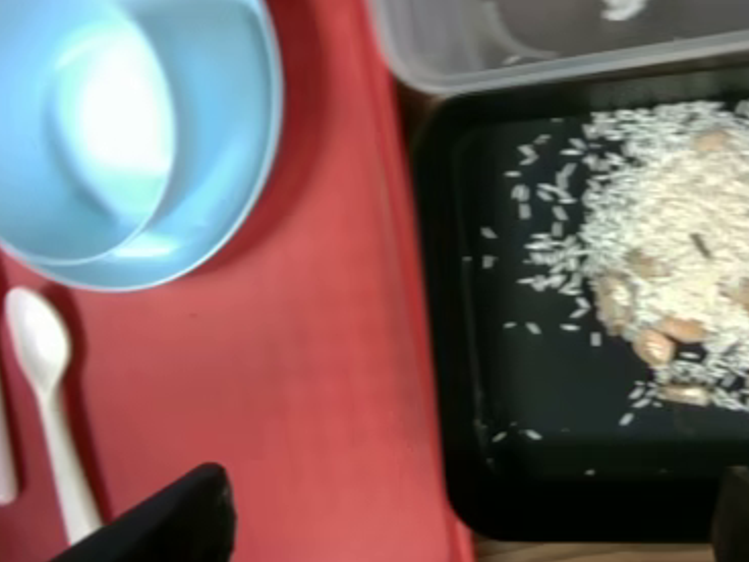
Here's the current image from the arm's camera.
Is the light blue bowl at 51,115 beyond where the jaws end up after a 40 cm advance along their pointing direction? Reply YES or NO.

NO.

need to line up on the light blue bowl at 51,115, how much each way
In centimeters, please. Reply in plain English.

To line the gripper up with the light blue bowl at 51,115, it should move 20.8 cm to the left and 0.0 cm up.

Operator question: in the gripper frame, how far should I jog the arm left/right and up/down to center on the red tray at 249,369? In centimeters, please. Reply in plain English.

The sideways and vertical offset from the gripper's axis to the red tray at 249,369 is 11.2 cm to the left and 11.7 cm down.

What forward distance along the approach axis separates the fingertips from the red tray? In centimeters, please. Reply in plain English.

Measured along the approach axis, the fingertips are short of the red tray by 20.3 cm.

